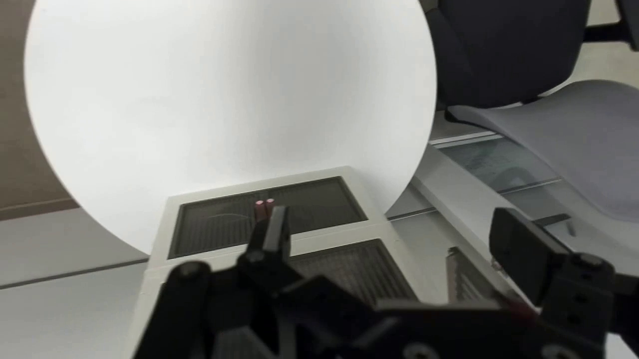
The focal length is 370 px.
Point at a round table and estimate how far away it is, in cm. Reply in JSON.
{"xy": [229, 90], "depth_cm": 77.4}
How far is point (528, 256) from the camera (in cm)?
13.1
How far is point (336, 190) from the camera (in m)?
0.852
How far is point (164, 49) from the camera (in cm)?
71.1
